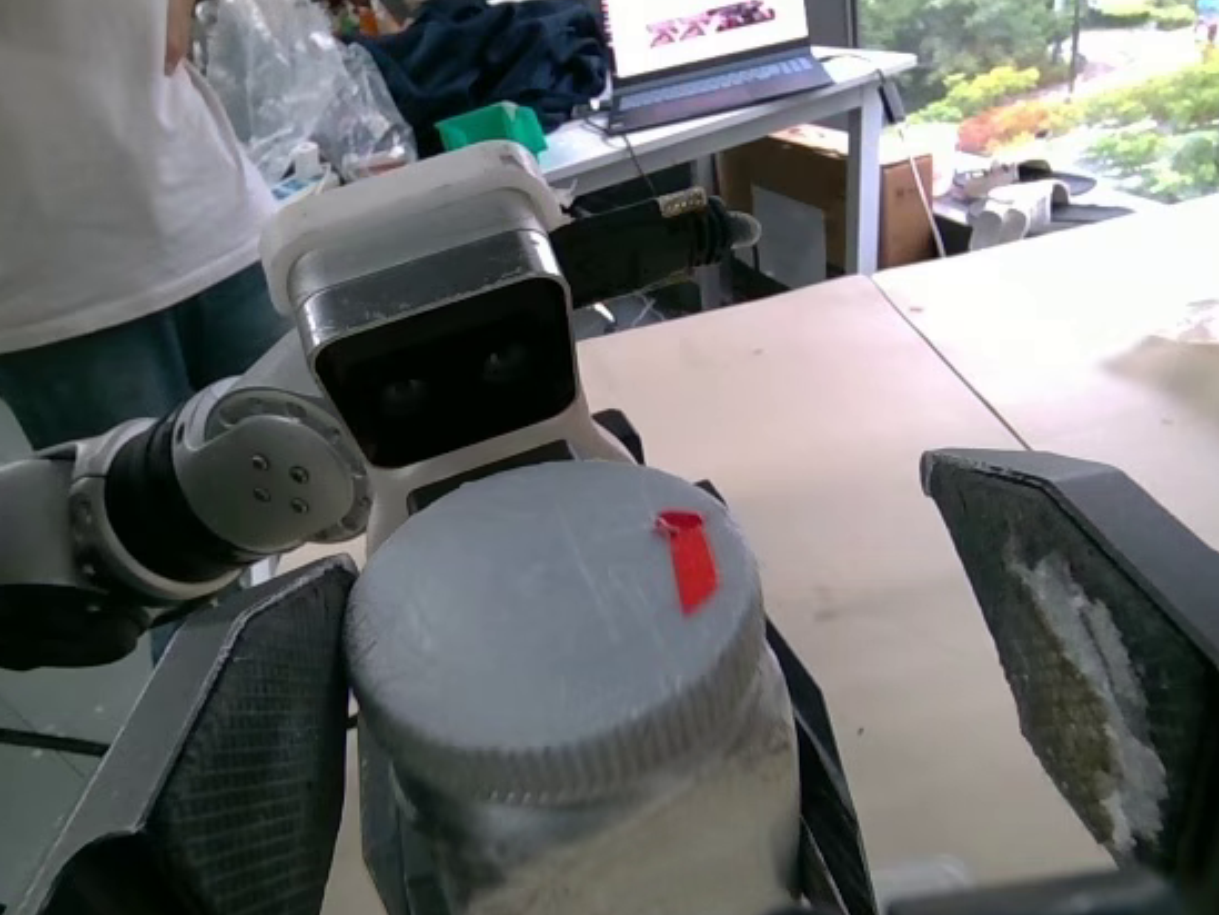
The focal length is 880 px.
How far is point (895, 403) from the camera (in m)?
0.48
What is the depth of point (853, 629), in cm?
34.9
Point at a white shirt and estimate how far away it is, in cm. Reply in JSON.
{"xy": [72, 187], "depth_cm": 91.7}
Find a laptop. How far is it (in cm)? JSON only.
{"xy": [709, 41], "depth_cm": 134.2}
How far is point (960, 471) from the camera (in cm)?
9.3
